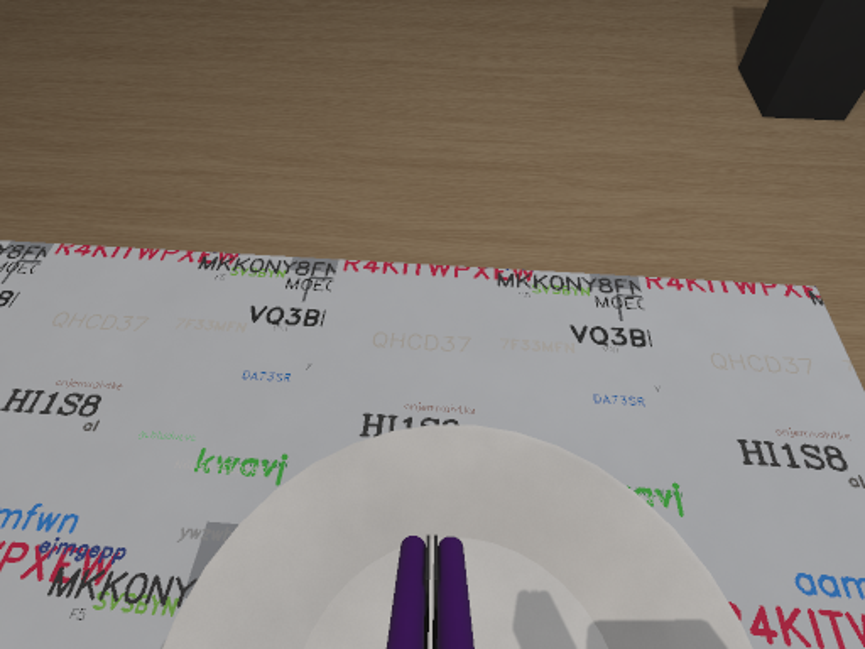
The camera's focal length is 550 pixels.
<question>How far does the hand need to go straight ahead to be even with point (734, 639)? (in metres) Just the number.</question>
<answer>0.091</answer>
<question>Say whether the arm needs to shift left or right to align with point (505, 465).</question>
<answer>right</answer>
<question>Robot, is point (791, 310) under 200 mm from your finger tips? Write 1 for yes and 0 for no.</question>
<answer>0</answer>
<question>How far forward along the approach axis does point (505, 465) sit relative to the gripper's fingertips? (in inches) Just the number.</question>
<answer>5.5</answer>
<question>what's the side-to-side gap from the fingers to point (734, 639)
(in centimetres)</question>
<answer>11.3 to the right</answer>
